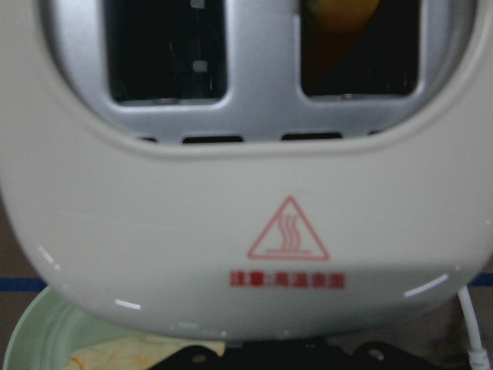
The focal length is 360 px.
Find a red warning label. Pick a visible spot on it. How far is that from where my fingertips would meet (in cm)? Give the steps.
Where the fingertips would meet: at (274, 314), depth ~ 16.0 cm
Red warning label: at (288, 238), depth ~ 7.8 cm
Ahead = object depth - fingertip depth = 7.8 - 16.0 = -8.2 cm
Right of the fingertips ~ -0.3 cm
Down from the fingertips ~ -4.6 cm
Straight-line distance = sqrt(ahead**2 + right**2 + down**2) = sqrt((-8.2)**2 + (-0.3)**2 + (-4.6)**2) = 9.4 cm
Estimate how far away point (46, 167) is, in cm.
7.7
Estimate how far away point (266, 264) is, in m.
0.078
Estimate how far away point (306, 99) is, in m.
0.076
